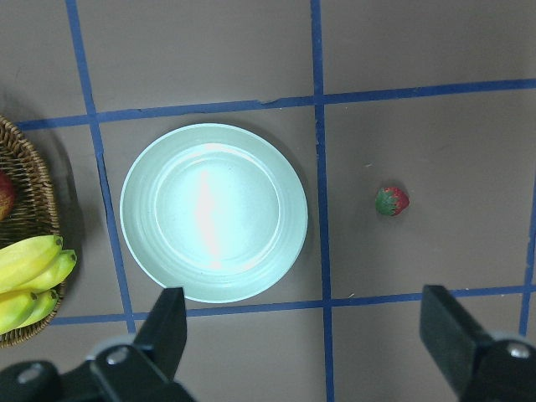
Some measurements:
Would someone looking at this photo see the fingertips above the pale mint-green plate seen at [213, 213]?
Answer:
No.
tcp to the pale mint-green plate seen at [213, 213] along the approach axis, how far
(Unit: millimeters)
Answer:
270 millimeters.
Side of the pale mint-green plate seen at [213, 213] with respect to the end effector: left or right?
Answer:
Left.
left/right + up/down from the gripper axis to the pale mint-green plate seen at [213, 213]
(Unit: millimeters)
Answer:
Left 86 millimeters and down 33 millimeters.
